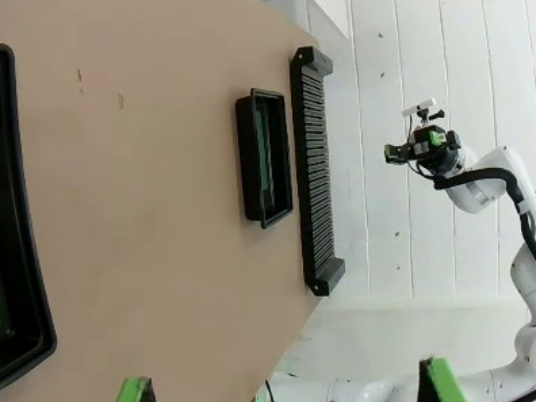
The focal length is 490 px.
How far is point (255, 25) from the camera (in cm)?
70.4
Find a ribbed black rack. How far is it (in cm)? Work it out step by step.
Pixel: (310, 65)
Endpoints: (309, 48), (325, 295)
Size in pixels = √((325 - 309)² + (295 - 48)²) = 248 px
Actual size ≈ 46.9 cm
Depth = focal length · actual size / size in pixels = 490 · 46.9 / 248 = 92.7 cm
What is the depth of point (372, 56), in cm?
197.3
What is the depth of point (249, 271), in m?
0.67
